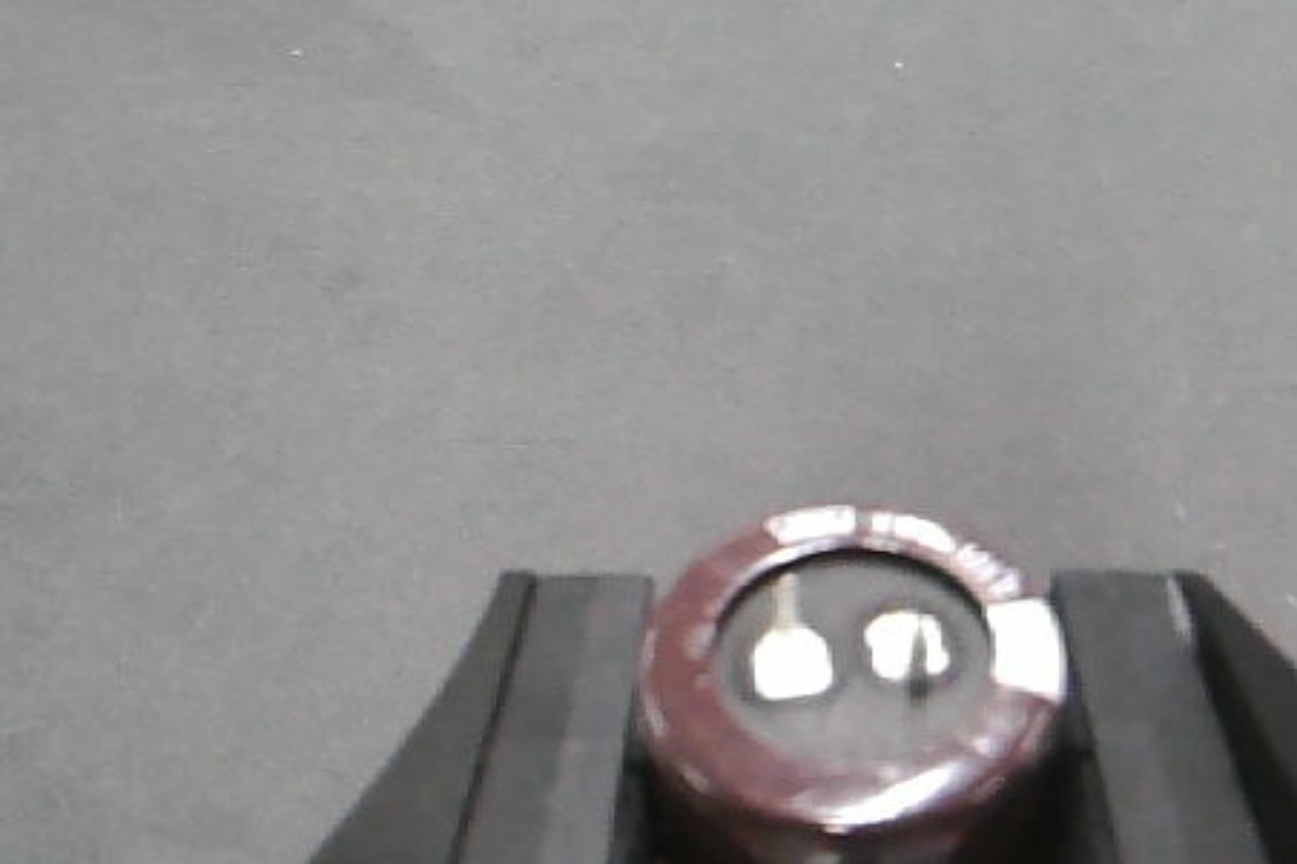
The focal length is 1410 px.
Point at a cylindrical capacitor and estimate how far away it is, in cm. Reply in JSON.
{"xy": [853, 675], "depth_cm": 9.9}
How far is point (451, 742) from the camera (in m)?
0.095
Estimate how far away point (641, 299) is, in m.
0.536
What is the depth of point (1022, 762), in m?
0.094
